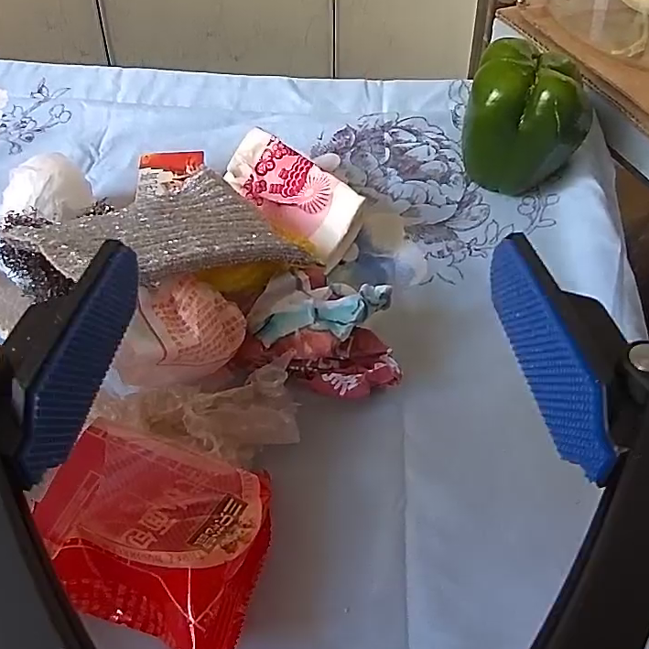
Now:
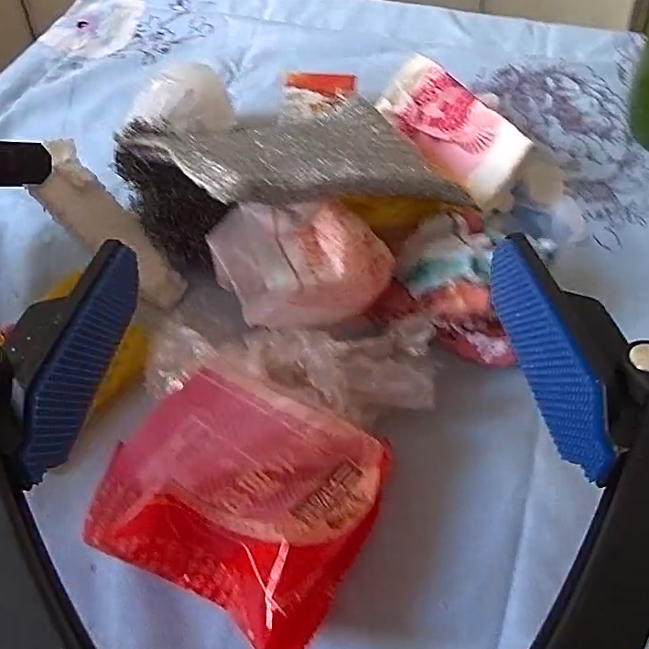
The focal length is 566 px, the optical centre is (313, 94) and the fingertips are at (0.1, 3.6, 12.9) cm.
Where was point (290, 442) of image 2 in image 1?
[178, 483]
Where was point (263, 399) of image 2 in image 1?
[147, 449]
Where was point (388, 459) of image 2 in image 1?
[268, 488]
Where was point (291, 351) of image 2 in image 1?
[166, 405]
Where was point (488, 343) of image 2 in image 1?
[343, 380]
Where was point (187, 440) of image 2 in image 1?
[89, 491]
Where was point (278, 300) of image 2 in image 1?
[147, 364]
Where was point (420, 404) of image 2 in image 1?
[287, 439]
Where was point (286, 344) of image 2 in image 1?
[161, 400]
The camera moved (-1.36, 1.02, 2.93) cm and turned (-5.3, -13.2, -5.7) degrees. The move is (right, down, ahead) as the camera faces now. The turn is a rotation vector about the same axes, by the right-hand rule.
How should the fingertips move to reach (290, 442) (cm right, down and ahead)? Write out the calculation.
Same point in image 1: (178, 483)
Lens distortion: too large to triangulate
Depth ≈ 14.6 cm
Right of the camera ≈ -0.7 cm
Down from the camera ≈ 10.4 cm
From the fingertips = (right, down, depth) - fingertips = (-0.7, 10.4, 14.6) - (0.1, 3.6, 12.9) = (-0.8, 6.8, 1.7) cm
Between the fingers? no
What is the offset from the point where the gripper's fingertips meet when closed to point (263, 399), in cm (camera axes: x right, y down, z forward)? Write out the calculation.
Same point in image 1: (147, 449)
Lens distortion: too large to triangulate
Depth ≈ 14.9 cm
Right of the camera ≈ -1.5 cm
Down from the camera ≈ 9.0 cm
From the fingertips = (right, down, depth) - fingertips = (-1.5, 9.0, 14.9) - (0.1, 3.6, 12.9) = (-1.6, 5.4, 2.0) cm
Between the fingers? no
